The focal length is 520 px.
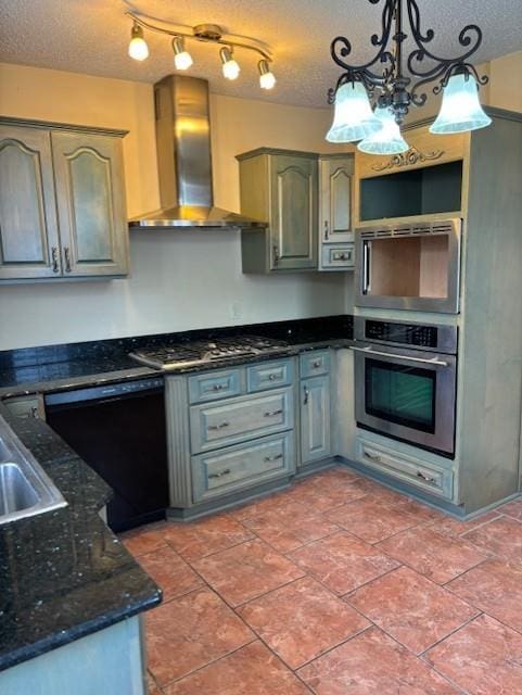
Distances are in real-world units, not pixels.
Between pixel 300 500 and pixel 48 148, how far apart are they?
2.45m

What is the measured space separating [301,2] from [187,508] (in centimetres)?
261

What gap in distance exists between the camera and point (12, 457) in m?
1.62

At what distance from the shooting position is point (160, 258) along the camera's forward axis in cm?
342

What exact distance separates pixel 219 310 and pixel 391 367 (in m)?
1.26

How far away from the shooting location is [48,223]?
2.71 m

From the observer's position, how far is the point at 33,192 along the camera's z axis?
267 centimetres

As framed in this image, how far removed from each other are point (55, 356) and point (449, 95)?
2.48 m

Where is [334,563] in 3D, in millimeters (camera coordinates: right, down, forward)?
(366, 1068, 2592)

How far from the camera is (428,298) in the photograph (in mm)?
2916

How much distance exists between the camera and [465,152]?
2.64m

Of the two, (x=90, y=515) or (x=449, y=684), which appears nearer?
(x=90, y=515)

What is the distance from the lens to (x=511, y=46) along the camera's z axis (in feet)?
9.49

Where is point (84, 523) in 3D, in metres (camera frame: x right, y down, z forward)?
(-0.42, 0.41, 1.23)

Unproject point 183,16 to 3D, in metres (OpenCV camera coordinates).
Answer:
(-0.35, -1.52, 2.40)

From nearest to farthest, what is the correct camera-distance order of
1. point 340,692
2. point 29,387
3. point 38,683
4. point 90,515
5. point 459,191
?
1. point 38,683
2. point 90,515
3. point 340,692
4. point 29,387
5. point 459,191

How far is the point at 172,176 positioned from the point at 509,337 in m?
2.22

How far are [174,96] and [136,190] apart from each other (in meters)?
0.60

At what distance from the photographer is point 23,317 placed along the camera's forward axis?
9.87 feet

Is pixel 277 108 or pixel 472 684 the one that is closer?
pixel 472 684

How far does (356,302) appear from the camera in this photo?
3.34 meters

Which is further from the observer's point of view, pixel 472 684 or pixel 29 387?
pixel 29 387

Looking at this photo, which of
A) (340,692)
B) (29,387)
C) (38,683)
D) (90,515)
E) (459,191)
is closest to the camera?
(38,683)
